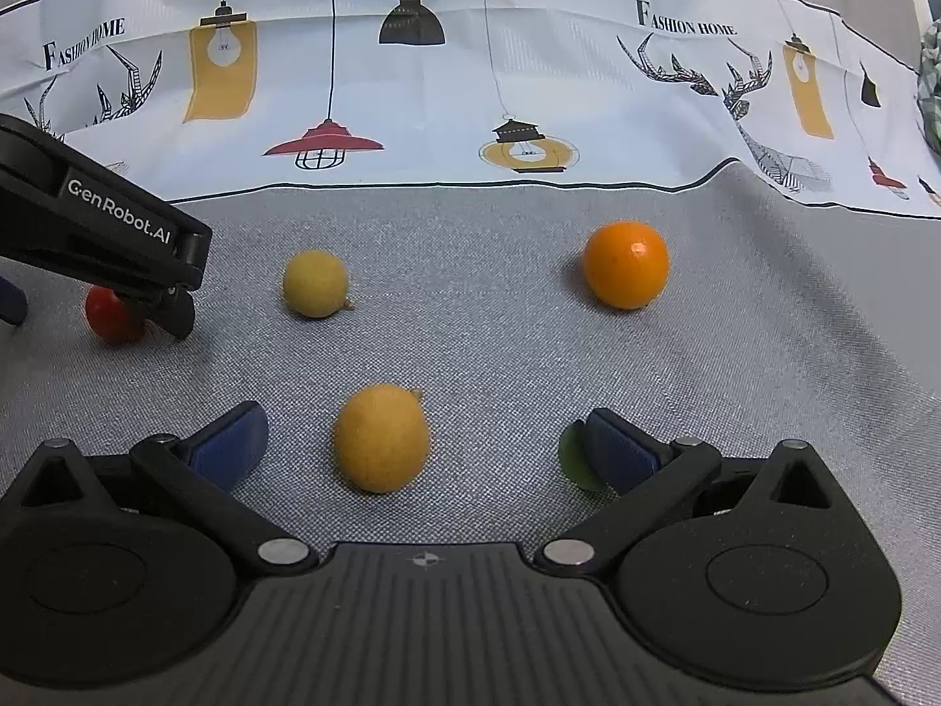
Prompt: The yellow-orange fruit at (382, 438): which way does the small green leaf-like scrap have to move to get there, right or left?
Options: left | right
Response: left

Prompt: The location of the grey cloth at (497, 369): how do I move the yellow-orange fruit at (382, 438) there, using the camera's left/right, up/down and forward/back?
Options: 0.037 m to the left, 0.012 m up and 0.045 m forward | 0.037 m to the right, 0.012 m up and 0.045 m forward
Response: 0.037 m to the right, 0.012 m up and 0.045 m forward

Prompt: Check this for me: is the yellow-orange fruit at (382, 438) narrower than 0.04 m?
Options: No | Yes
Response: Yes

